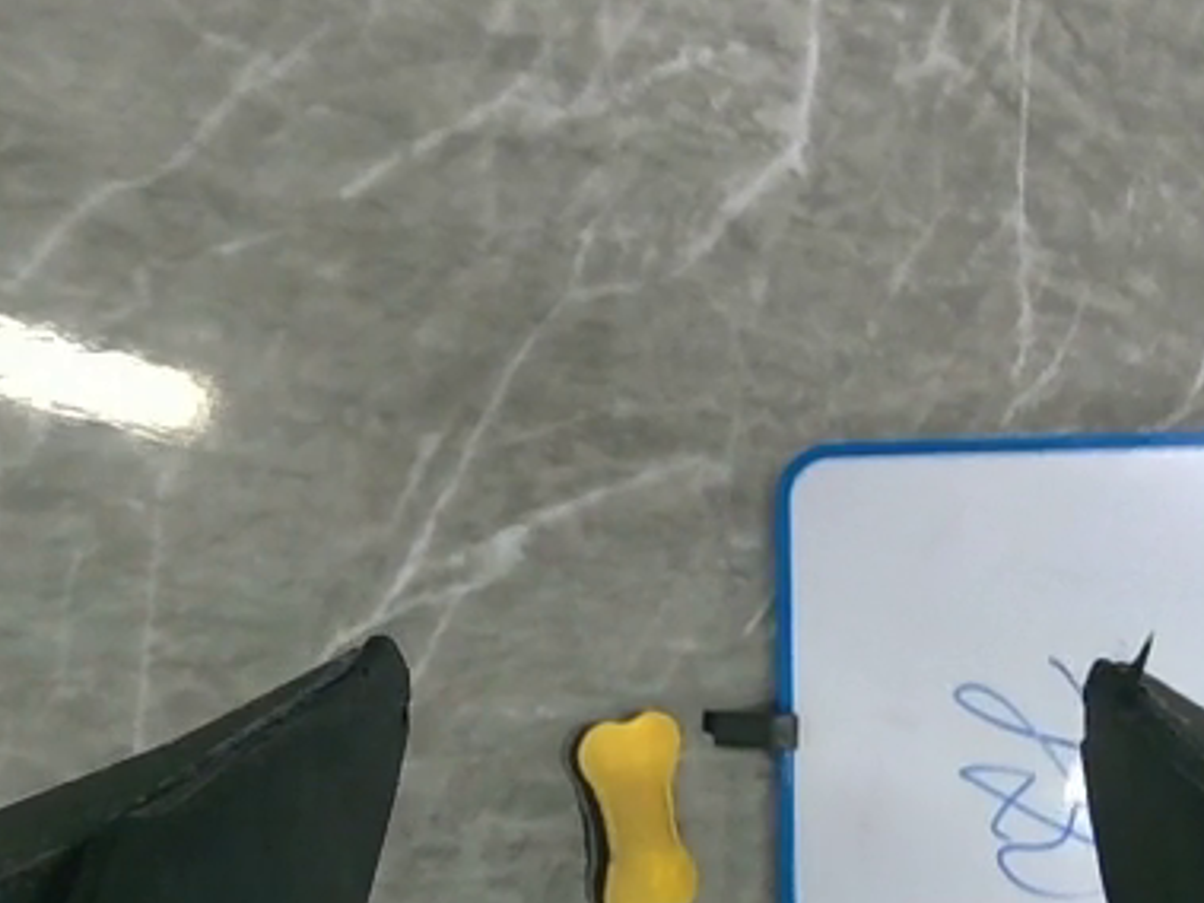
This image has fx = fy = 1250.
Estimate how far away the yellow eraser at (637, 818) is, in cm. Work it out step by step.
Real span: about 3.2 cm
Endpoints: (587, 826), (675, 813)
Span in pixels = sqrt((675 - 587)^2 + (826 - 813)^2) = 89 px
Depth = focal length * real span / span in pixels = 1250 * 3.2 / 89 = 44.9 cm
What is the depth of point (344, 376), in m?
0.416
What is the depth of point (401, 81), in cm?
42.6
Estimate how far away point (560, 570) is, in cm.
45.0
